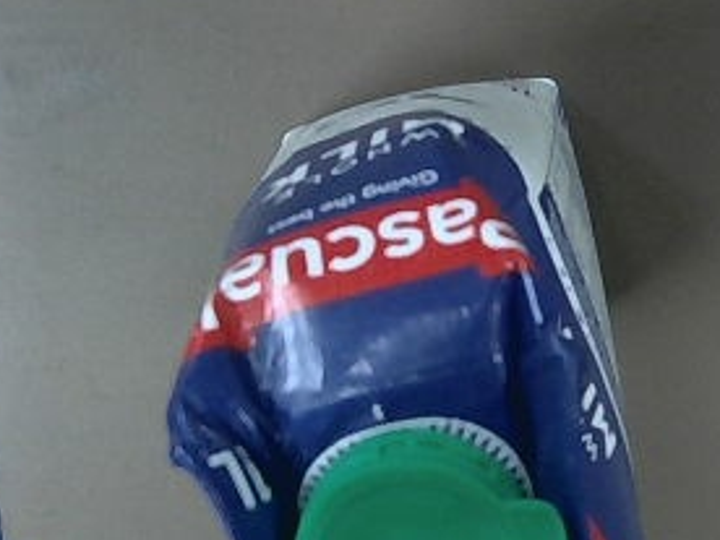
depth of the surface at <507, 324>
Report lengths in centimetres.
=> 16.0 centimetres.
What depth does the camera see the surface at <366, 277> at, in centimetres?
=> 16.6 centimetres.
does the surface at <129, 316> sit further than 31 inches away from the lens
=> No.
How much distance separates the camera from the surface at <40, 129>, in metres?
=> 0.337 metres.
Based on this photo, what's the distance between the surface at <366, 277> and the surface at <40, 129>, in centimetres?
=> 19.6 centimetres.
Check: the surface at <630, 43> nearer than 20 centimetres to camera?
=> No.
